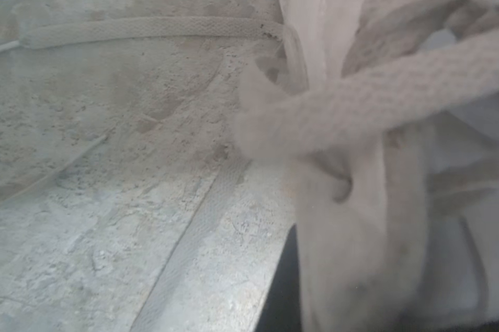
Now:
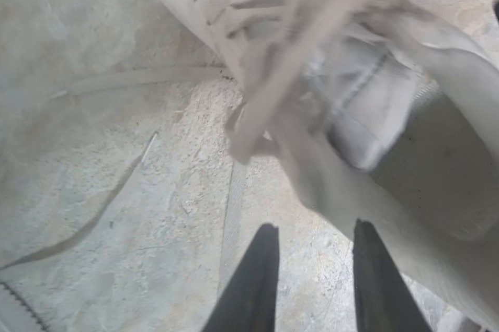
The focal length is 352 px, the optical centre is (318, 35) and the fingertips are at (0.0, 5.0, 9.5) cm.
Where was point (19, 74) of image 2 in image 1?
out of view
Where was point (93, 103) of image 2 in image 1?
[33, 48]
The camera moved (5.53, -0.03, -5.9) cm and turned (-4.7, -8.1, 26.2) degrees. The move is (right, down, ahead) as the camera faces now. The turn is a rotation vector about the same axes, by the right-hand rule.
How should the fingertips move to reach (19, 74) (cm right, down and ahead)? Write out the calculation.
In image 1: out of view, so can't triangulate
Estimated depth ≈ 22.0 cm
Right of the camera = (x - centre x) × depth / focal length = (19 - 318) × 22.0 / 352 = -18.7 cm
Down from the camera = (y - centre y) × depth / focal length = (74 - 35) × 22.0 / 352 = 2.4 cm
From the fingertips = (right, down, depth) - fingertips = (-18.7, 2.4, 22.0) - (0.0, 5.0, 9.5) = (-18.7, -2.6, 12.5) cm
Between the fingers? no
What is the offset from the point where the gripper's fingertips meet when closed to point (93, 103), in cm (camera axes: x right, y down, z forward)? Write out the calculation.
In image 1: (33, 48)
Lens distortion: small
Corrected for the turn = (33, 48) rotated by (4.7, 8.1, -26.2) degrees = (133, 122)
Parallax in x = 133 - 93 = 40 px
Pixels from centre = 133 - 318 = -185 px
Depth = (focal length × move right - pixels from centre × move ahead) / parallax = (352 × 5.53 - (-185) × (-5.9)) / 40 = (1946.56 - 1091.5) / 40 = 855.06 / 40 = 21.4 cm
Right of the camera ≈ -13.6 cm
Down from the camera ≈ 3.8 cm
From the fingertips = (right, down, depth) - fingertips = (-13.6, 3.8, 21.4) - (0.0, 5.0, 9.5) = (-13.6, -1.2, 11.9) cm
Between the fingers? no
